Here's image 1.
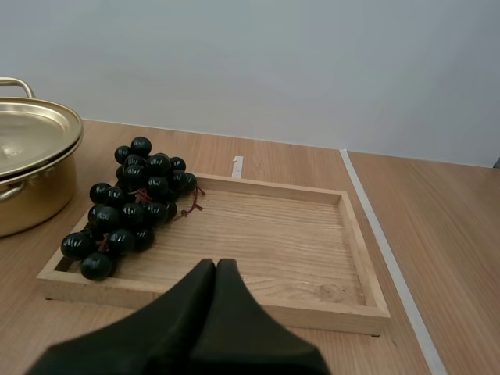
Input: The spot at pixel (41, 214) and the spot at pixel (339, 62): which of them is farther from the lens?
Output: spot at pixel (339, 62)
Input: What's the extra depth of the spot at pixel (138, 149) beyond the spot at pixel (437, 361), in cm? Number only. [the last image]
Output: 8.4
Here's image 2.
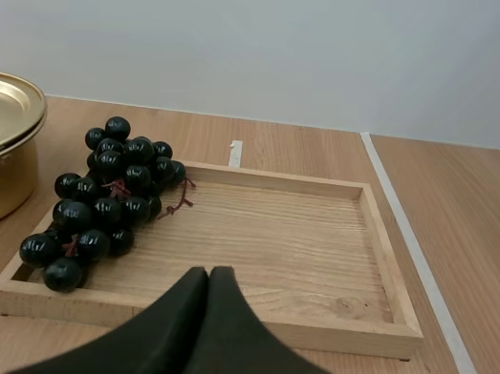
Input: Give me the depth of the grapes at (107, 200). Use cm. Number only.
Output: 25.4
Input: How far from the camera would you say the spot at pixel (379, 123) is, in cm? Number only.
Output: 47.6
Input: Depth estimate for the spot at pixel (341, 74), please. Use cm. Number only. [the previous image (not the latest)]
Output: 42.1
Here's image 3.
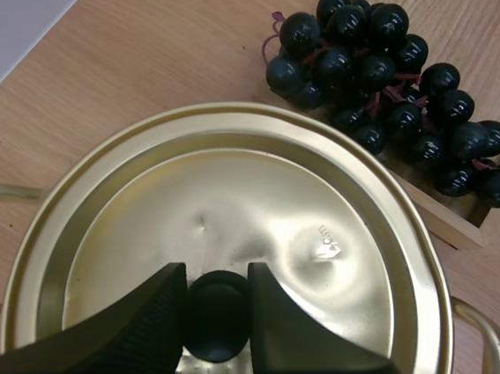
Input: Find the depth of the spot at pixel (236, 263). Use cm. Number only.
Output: 13.8
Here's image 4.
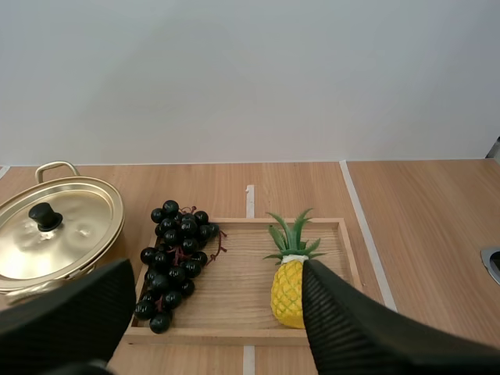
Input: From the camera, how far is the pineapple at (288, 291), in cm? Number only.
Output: 29.9
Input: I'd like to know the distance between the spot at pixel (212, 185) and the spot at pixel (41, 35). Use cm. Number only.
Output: 30.8
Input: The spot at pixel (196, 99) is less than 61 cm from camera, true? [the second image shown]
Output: Yes
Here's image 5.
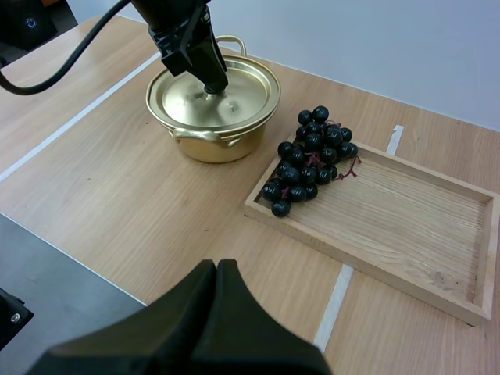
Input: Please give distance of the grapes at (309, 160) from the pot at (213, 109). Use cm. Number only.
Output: 13.1
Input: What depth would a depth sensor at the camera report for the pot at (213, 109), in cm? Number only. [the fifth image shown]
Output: 36.6
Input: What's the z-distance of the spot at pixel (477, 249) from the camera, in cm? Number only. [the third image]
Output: 21.2
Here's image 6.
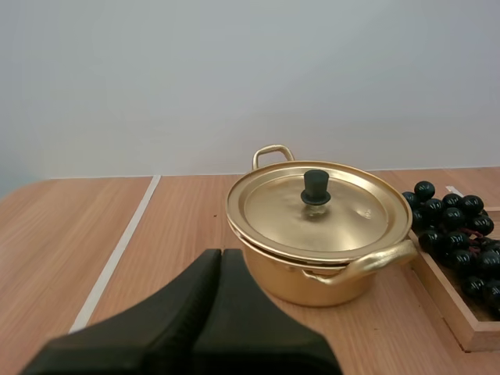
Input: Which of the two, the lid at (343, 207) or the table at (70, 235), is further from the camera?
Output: table
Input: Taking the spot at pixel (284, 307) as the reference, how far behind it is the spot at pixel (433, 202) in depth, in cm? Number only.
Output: 4.6
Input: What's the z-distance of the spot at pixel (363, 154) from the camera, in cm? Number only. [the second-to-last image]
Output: 40.4
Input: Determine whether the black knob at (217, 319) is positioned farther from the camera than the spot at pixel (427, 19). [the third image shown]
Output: No
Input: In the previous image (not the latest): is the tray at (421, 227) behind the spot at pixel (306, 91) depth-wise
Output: No
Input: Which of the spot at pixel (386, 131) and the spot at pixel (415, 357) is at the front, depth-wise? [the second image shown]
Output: spot at pixel (415, 357)
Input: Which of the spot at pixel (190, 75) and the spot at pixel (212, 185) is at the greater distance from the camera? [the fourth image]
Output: spot at pixel (212, 185)
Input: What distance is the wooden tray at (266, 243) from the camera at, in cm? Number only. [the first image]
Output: 29.2
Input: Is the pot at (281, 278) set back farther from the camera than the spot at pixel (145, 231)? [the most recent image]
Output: No
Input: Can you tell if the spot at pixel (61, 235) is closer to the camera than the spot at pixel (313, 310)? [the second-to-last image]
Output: No
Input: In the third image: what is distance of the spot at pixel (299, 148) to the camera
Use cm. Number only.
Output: 14.3
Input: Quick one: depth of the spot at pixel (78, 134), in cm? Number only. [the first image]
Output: 28.6
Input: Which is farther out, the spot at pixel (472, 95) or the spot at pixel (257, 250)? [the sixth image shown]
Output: spot at pixel (472, 95)
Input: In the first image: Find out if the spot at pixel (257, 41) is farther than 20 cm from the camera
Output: Yes
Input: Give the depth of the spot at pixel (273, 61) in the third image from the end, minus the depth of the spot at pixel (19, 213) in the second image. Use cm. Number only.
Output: 11.6
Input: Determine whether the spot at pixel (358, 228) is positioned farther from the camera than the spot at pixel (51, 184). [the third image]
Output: No
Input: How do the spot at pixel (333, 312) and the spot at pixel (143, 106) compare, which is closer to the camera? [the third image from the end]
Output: spot at pixel (333, 312)
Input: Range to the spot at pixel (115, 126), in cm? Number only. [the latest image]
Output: 45.5
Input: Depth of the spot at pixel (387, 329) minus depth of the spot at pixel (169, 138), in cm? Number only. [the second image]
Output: -19.7
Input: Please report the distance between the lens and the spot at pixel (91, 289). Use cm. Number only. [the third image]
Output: 13.9
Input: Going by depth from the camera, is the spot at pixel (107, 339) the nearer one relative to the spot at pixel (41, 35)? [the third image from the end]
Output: Yes
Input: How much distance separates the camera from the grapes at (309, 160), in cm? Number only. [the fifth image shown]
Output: 37.1
